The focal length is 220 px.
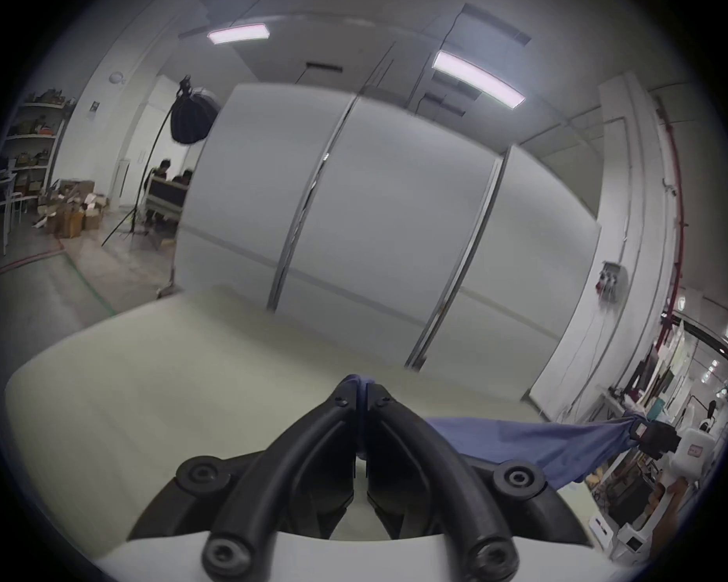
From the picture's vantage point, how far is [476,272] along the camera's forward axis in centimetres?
124.9

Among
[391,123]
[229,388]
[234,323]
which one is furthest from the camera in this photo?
[391,123]

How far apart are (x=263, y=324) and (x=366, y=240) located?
28.71 inches

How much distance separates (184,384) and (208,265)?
1.188 metres

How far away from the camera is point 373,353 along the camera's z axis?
1.416 m

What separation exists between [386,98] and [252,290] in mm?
3990

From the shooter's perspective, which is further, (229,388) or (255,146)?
(255,146)

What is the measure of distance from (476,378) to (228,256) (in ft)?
6.350

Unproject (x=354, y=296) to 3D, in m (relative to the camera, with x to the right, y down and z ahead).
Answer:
(-0.054, 0.035, 1.331)

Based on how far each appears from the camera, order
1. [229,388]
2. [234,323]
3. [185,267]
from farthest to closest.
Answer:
1. [185,267]
2. [234,323]
3. [229,388]

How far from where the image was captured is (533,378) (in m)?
1.421

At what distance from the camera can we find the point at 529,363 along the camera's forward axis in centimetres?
138.8

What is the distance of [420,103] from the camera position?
4.888 meters

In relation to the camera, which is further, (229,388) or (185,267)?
(185,267)

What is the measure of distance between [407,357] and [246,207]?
56.08 inches

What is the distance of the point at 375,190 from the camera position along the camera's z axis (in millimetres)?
1188

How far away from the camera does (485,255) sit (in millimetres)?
1223

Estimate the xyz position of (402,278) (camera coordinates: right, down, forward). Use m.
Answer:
(0.228, -0.072, 1.294)

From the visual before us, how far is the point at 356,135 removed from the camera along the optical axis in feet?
3.653

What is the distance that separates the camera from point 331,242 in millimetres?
1264

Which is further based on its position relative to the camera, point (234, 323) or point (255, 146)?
point (255, 146)

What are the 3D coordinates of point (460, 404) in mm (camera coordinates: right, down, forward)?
(423, 497, 837)

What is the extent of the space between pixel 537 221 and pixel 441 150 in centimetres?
79.8
